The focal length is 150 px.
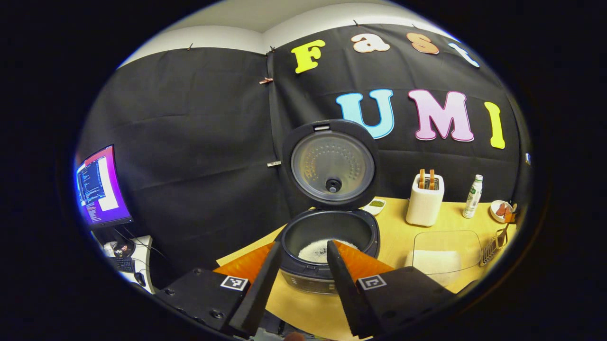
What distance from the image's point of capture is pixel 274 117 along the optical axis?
1.027 metres

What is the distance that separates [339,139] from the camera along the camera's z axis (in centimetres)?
31.3

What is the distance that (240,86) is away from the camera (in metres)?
0.810

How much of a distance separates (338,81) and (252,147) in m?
0.720

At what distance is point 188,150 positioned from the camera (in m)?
0.642

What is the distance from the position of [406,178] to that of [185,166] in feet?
3.932

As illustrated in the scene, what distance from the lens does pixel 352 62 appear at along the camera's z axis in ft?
2.017

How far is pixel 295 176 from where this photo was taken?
0.408 m

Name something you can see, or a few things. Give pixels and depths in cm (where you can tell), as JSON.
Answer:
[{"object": "lit monitor", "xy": [99, 187]}, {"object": "container", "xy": [446, 251]}, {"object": "rice cooker", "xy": [326, 237], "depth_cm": 43.2}, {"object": "small dish", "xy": [375, 204], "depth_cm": 64.9}]

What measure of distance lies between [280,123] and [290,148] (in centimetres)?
77.4

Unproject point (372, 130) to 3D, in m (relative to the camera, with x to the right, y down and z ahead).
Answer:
(0.353, -0.254, 0.707)

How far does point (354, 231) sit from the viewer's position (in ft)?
1.228

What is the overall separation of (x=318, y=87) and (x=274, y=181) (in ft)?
2.617

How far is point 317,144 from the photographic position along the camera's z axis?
34.1 cm

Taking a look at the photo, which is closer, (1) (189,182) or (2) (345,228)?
(2) (345,228)

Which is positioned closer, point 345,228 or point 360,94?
point 345,228

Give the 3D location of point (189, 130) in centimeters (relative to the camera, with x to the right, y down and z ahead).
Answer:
(-64.1, -26.7, 62.9)

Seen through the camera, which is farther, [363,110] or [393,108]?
[363,110]
